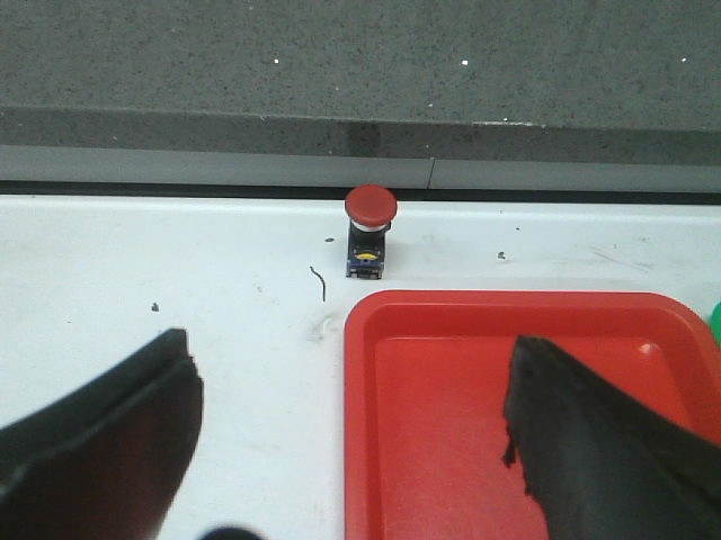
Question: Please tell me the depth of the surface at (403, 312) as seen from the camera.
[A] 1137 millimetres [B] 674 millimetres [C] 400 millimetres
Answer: C

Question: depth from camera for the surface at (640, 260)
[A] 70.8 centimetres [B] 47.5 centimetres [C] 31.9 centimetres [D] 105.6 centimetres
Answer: B

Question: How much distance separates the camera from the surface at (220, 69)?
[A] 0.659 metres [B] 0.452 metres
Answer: B

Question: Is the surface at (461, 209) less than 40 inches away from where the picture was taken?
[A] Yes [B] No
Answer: A

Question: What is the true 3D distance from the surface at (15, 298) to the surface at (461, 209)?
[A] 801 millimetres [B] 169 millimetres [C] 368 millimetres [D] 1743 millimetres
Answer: C

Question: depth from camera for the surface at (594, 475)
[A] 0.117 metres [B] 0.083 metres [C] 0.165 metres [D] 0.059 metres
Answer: B

